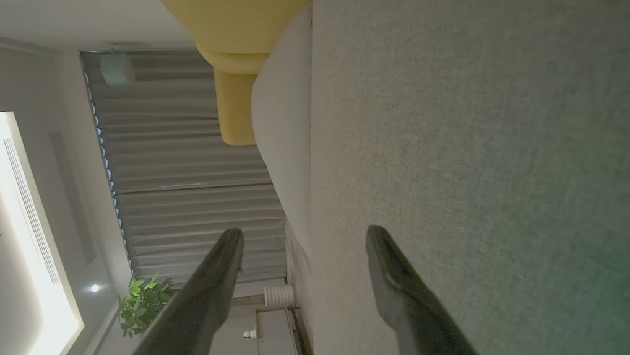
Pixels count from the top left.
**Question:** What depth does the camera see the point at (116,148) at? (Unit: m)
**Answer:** About 3.417 meters.

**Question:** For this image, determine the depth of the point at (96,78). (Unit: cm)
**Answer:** About 321.9 centimeters.

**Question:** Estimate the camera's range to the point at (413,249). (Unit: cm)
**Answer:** About 16.3 centimeters.

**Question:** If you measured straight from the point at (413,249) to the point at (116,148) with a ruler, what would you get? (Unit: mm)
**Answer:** About 4012 millimeters.

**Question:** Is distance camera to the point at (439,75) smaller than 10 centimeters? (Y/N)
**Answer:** N.

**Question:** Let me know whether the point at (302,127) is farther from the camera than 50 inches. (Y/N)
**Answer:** N.

